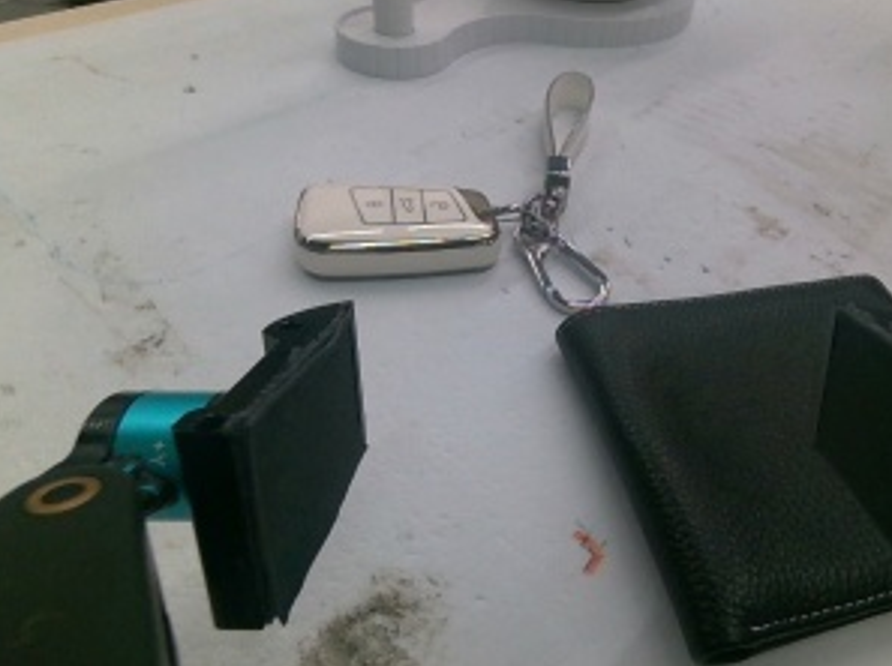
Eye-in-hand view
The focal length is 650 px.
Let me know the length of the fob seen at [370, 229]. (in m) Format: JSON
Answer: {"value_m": 0.065}
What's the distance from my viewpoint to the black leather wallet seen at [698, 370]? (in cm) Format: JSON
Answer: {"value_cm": 18.5}
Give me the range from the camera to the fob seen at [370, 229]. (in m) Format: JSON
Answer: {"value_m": 0.212}
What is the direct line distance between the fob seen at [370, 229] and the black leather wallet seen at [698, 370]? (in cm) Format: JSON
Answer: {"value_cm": 11.2}
